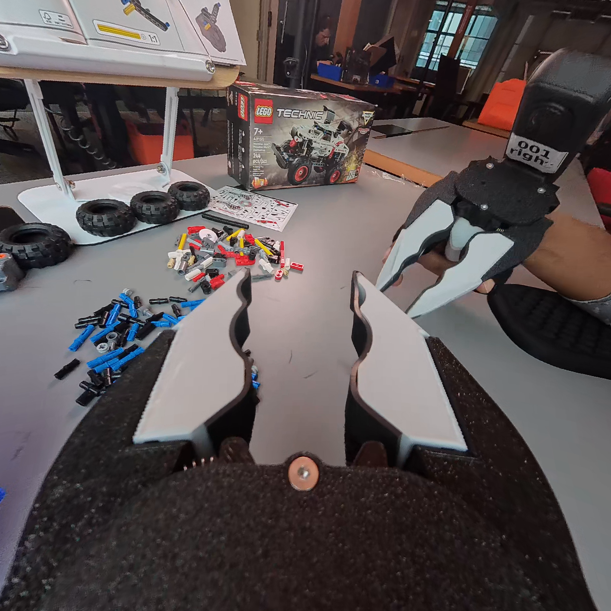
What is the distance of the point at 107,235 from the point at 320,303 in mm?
256

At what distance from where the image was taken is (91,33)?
23.5cm

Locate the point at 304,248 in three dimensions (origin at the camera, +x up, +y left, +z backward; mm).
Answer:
(79, 2, -369)

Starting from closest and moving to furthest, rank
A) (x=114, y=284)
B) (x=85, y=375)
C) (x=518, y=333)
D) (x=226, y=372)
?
(x=226, y=372) < (x=85, y=375) < (x=114, y=284) < (x=518, y=333)

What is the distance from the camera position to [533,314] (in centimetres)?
31.6

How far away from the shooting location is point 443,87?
261.6cm

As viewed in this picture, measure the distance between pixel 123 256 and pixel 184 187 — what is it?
0.151 m

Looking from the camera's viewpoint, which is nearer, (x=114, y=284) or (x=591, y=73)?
(x=591, y=73)

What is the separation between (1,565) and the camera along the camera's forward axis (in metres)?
0.125

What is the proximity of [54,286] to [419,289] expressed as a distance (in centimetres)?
39.5

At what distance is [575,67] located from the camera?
147mm

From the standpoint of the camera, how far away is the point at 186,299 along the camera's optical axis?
26.5 centimetres

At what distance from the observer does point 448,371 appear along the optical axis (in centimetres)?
8.0

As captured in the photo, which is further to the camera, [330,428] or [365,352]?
[330,428]

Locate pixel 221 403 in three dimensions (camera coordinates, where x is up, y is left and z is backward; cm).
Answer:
(-2.5, 2.2, -6.9)

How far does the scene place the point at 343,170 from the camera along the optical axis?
1.803 ft

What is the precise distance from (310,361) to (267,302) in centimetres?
8.2

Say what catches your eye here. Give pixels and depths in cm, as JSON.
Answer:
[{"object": "manual stand", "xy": [97, 186], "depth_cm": 38.1}]
